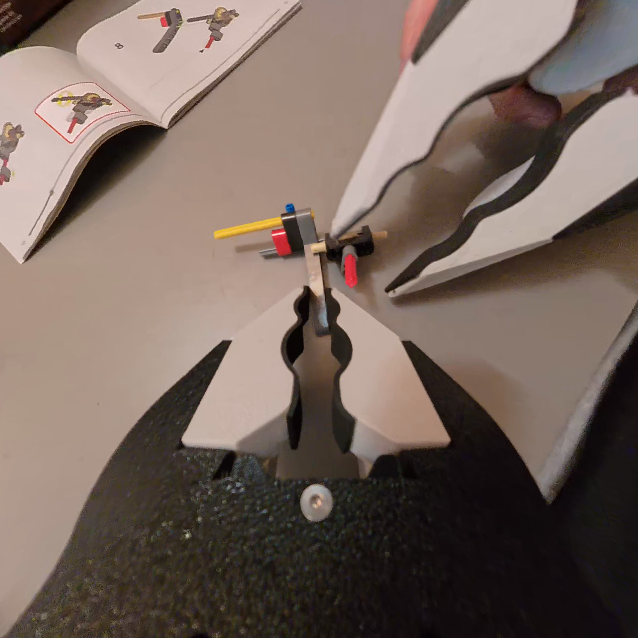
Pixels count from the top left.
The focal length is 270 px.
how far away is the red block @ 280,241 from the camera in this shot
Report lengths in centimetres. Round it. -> Looks like 15 centimetres.
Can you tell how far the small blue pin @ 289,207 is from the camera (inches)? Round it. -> It's about 6 inches away.
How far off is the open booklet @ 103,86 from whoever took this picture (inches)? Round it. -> 7 inches from the camera.
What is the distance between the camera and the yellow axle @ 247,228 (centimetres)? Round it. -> It's roughly 14 centimetres from the lens.
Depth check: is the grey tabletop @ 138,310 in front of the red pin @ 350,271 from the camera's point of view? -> No.
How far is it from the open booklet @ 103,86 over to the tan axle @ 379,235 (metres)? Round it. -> It comes to 0.22 metres.
